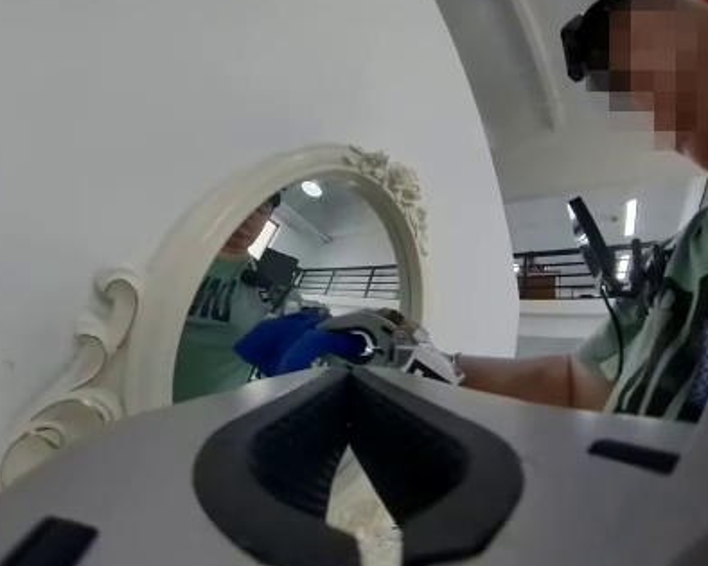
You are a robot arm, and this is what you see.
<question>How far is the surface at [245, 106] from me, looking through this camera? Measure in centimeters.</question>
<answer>31.0 cm</answer>
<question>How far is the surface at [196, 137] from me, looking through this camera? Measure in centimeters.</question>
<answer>27.2 cm</answer>
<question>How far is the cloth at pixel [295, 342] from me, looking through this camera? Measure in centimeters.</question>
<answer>36.5 cm</answer>
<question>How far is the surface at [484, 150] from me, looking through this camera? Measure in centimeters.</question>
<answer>125.7 cm</answer>
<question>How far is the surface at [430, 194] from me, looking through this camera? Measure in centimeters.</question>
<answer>70.5 cm</answer>
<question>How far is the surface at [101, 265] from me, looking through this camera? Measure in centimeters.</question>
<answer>21.7 cm</answer>
